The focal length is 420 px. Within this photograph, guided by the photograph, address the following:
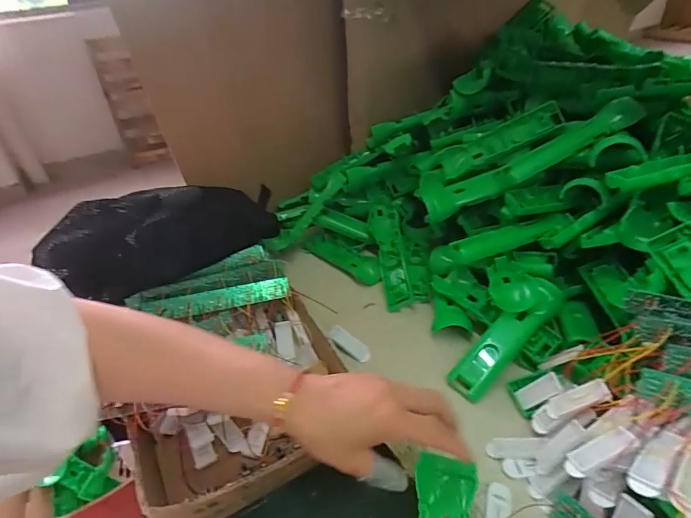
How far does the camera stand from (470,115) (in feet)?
1.996

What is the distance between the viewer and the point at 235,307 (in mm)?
487

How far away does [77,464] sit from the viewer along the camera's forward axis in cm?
64.0

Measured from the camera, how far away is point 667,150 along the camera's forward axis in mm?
423

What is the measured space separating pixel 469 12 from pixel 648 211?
0.397m

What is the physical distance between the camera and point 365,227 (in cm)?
65.8

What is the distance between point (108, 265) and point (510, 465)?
1.510 feet

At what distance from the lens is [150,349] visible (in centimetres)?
29.3

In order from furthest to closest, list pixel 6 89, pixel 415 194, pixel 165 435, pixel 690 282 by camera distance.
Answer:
1. pixel 6 89
2. pixel 415 194
3. pixel 165 435
4. pixel 690 282

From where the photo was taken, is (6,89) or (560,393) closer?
(560,393)

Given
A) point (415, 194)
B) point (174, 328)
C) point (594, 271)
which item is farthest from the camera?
point (415, 194)

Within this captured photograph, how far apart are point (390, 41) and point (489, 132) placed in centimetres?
20.1

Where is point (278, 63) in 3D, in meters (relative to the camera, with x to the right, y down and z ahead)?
(-0.125, -0.365, 0.775)

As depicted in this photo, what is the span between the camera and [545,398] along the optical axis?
0.407m

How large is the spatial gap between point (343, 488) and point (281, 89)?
2.516 ft

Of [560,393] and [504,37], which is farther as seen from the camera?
[504,37]

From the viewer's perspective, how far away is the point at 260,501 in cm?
39.9

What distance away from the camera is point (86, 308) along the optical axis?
11.56 inches

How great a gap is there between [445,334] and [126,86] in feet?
4.897

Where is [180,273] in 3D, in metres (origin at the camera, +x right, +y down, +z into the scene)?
(-0.194, 0.017, 0.490)

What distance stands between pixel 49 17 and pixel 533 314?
1.381 metres

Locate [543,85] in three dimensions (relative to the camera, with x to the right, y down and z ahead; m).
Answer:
(0.251, -0.220, 0.529)

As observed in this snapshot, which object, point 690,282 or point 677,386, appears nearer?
point 677,386
